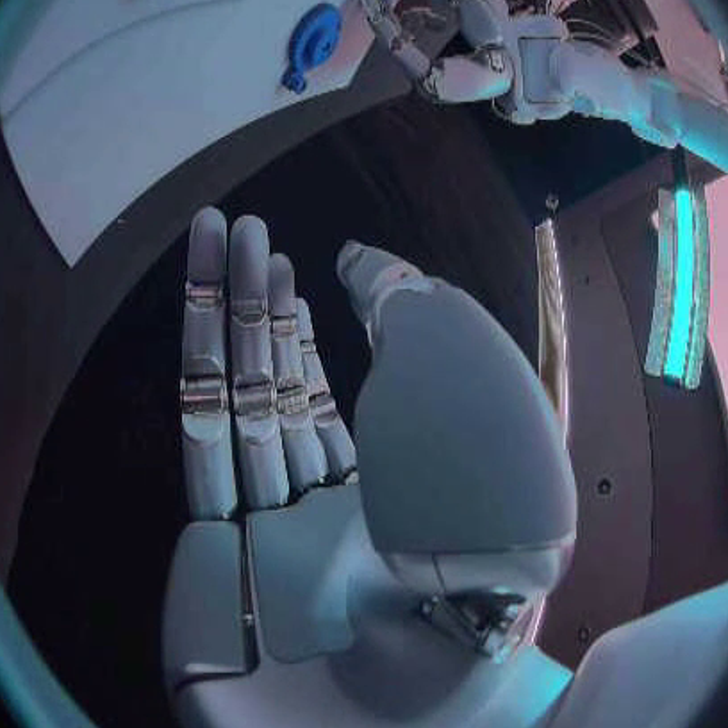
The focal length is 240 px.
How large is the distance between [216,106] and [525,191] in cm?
302.6

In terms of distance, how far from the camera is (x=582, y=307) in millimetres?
1444

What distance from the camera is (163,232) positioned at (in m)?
0.180

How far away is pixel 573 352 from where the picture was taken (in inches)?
55.91

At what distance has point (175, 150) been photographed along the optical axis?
0.121 meters

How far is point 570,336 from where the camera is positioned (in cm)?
149.0

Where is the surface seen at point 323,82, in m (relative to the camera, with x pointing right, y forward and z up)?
(-0.054, 0.220, 0.285)

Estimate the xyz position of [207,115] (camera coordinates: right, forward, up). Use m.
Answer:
(-0.125, 0.123, 0.153)

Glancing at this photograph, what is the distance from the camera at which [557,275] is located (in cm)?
177.8

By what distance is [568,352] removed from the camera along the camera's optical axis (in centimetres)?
146.3

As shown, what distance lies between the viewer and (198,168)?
17.1 centimetres

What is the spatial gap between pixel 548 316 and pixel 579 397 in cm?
72.0

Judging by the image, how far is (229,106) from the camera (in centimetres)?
13.5

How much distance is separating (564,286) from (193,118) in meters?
2.515

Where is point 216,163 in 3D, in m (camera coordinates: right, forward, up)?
(-0.159, 0.191, 0.167)
